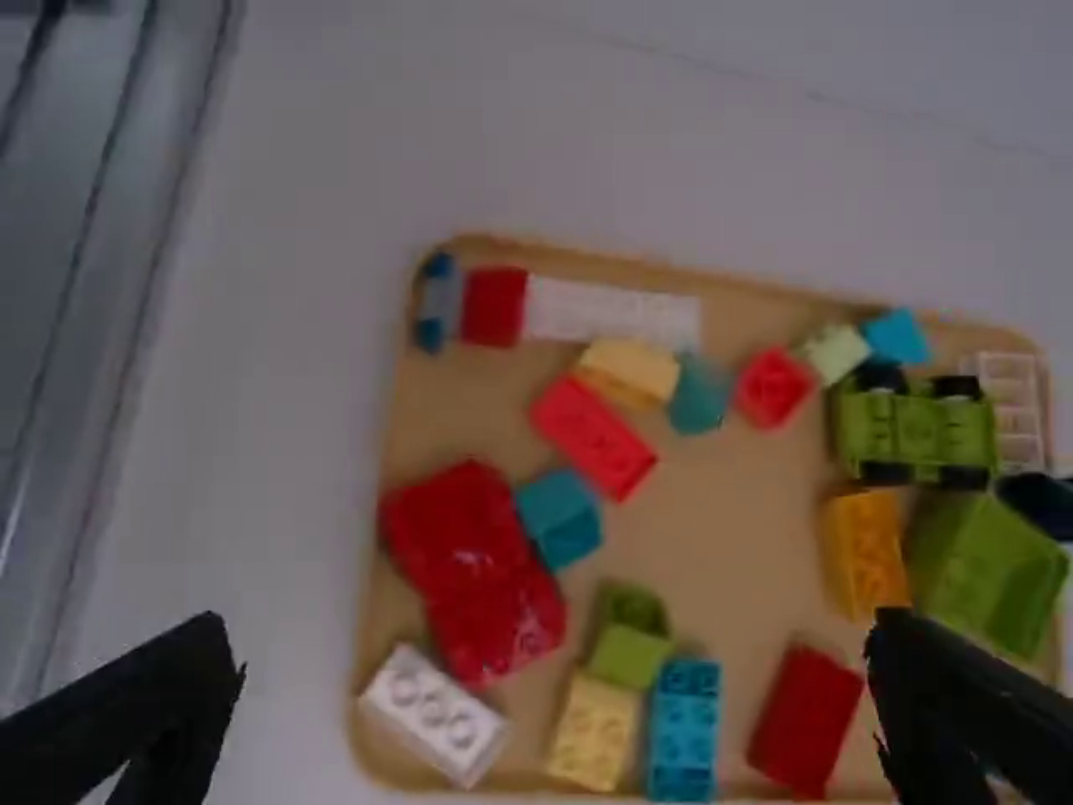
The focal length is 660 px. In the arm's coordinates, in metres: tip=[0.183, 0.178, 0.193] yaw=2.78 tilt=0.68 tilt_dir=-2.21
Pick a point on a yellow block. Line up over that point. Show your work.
Yellow block: at (594, 728)
Spot straight below the gripper: (455, 571)
Error right in the picture: about 0.065 m
Error up in the picture: about -0.072 m
Picture right, in the arm's axes = (cos(yaw), sin(yaw)) = (cos(2.78), sin(2.78)) = (-0.935, 0.354)
Picture up, in the arm's axes = (-sin(yaw), cos(yaw)) = (-0.354, -0.935)
Move = error right * picture right + error up * picture up = 0.065 * (-0.935, 0.354) + (-0.072) * (-0.354, -0.935) = (-0.035, 0.090) m
New position = tip + move = (0.183, 0.178) + (-0.035, 0.090) = (0.148, 0.268) m
Distance to move = sqrt((-0.035)^2 + 0.090^2) = 0.097 m
Lined up already (within 0.02 m)? 0.097 >= 0.02, so no
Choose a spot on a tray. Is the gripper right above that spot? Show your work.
Tray: at (740, 562)
Spot straight below the gripper: (455, 571)
Error right in the picture: about 0.149 m
Error up in the picture: about 0.001 m
Picture right, in the arm's axes = (cos(yaw), sin(yaw)) = (cos(2.78), sin(2.78)) = (-0.935, 0.354)
Picture up, in the arm's axes = (-sin(yaw), cos(yaw)) = (-0.354, -0.935)
Move = error right * picture right + error up * picture up = 0.149 * (-0.935, 0.354) + 0.001 * (-0.354, -0.935) = (-0.140, 0.052) m
New position = tip + move = (0.183, 0.178) + (-0.140, 0.052) = (0.043, 0.230) m
Distance to move = sqrt((-0.140)^2 + 0.052^2) = 0.149 m
Lined up (within 0.02 m)? 0.149 >= 0.02, so no
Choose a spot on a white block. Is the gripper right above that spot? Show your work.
White block: at (431, 715)
Spot straight below the gripper: (455, 571)
Error right in the picture: about -0.008 m
Error up in the picture: about -0.063 m
Picture right, in the arm's axes = (cos(yaw), sin(yaw)) = (cos(2.78), sin(2.78)) = (-0.935, 0.354)
Picture up, in the arm's axes = (-sin(yaw), cos(yaw)) = (-0.354, -0.935)
Move = error right * picture right + error up * picture up = -0.008 * (-0.935, 0.354) + (-0.063) * (-0.354, -0.935) = (0.030, 0.056) m
New position = tip + move = (0.183, 0.178) + (0.030, 0.056) = (0.213, 0.234) m
Distance to move = sqrt(0.030^2 + 0.056^2) = 0.064 m
Lined up (within 0.02 m)? 0.064 >= 0.02, so no
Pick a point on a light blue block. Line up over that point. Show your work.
Light blue block: at (684, 728)
Spot straight below the gripper: (455, 571)
Error right in the picture: about 0.108 m
Error up in the picture: about -0.074 m
Picture right, in the arm's axes = (cos(yaw), sin(yaw)) = (cos(2.78), sin(2.78)) = (-0.935, 0.354)
Picture up, in the arm's axes = (-sin(yaw), cos(yaw)) = (-0.354, -0.935)
Move = error right * picture right + error up * picture up = 0.108 * (-0.935, 0.354) + (-0.074) * (-0.354, -0.935) = (-0.075, 0.107) m
New position = tip + move = (0.183, 0.178) + (-0.075, 0.107) = (0.108, 0.285) m
Distance to move = sqrt((-0.075)^2 + 0.107^2) = 0.131 m
Lined up already (within 0.02 m)? 0.131 >= 0.02, so no
